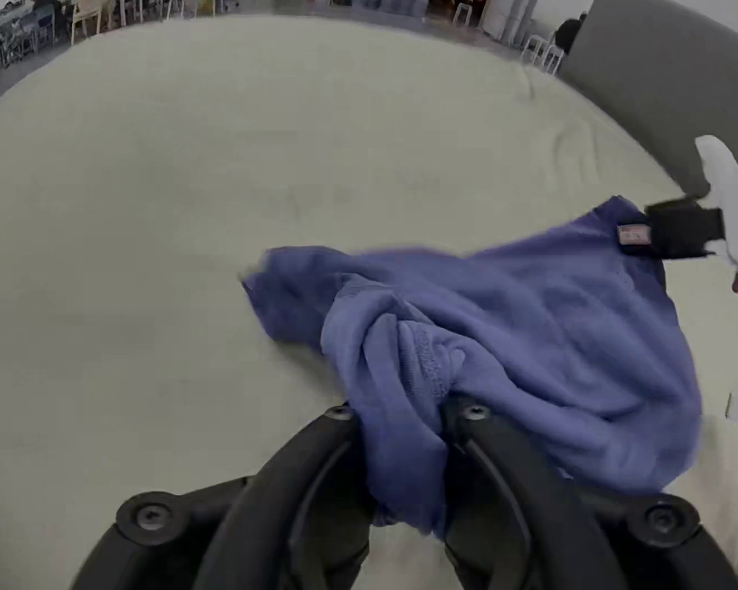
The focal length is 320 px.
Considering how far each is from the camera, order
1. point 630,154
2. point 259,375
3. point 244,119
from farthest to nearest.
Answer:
point 630,154 → point 244,119 → point 259,375

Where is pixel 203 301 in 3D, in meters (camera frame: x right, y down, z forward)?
(-0.113, 0.007, 0.201)

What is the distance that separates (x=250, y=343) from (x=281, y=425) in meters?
0.055

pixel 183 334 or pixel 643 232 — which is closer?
pixel 183 334

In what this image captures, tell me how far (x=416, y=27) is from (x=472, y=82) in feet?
15.456

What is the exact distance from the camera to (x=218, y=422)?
0.162 m

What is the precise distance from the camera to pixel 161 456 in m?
0.144

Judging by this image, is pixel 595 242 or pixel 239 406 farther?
pixel 595 242

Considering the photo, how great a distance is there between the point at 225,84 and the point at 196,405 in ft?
1.510

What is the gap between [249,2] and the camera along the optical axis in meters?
3.446

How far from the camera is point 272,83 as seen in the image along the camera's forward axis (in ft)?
1.316

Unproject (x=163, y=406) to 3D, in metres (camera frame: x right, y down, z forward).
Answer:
(-0.123, 0.069, 0.160)

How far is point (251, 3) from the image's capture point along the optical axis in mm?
3434

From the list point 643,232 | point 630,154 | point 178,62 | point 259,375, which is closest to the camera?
point 259,375

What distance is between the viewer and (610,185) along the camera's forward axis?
1.348ft

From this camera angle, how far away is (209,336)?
0.189 metres

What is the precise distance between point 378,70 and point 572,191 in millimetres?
415

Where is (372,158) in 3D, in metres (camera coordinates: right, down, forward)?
(0.002, -0.146, 0.318)

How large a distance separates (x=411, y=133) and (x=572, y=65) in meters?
1.113

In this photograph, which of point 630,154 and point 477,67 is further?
point 477,67

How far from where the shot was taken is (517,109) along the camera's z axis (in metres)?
0.515

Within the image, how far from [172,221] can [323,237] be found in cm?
13.1

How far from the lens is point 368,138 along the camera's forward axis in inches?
13.45
